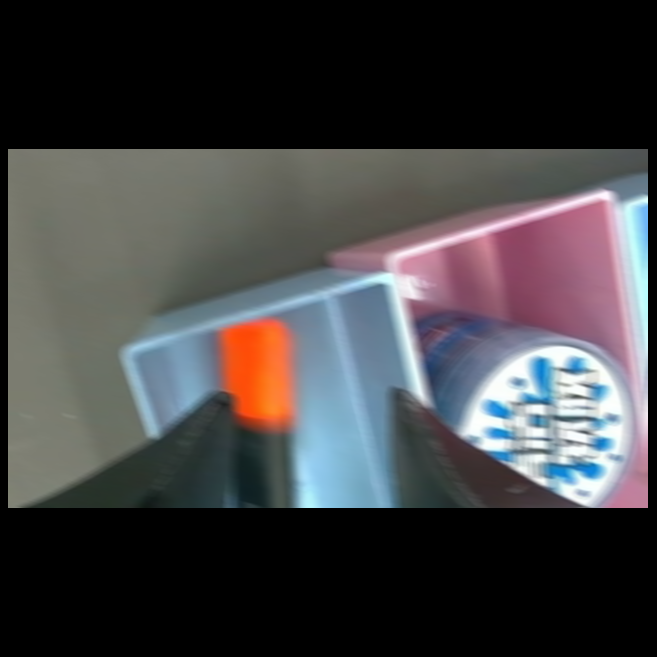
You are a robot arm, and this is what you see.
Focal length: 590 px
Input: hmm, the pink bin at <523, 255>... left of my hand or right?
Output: right
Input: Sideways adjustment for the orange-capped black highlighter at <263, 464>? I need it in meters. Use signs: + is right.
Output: -0.016
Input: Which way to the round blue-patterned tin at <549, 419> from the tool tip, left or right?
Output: right
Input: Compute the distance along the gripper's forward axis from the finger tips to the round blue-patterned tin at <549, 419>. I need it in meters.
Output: 0.012
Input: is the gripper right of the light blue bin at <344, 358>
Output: no
